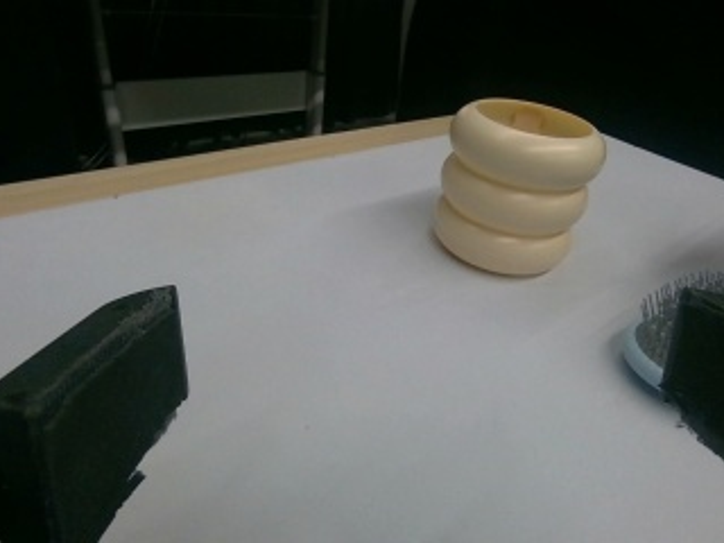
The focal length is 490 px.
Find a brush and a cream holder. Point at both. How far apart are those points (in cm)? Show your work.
Brush: at (648, 333), depth ≈ 27.7 cm
Cream holder: at (526, 161), depth ≈ 29.3 cm
Difference in the image plane ≈ 12.0 cm
Depth difference = 29.3 − 27.7 = 1.6 cm
Total distance = √(difference in the image plane² + depth difference²) = √(12.0² + 1.6²) = 12.1 cm
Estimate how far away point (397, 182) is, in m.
0.447
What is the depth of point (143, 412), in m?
0.072
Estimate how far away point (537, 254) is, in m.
0.329
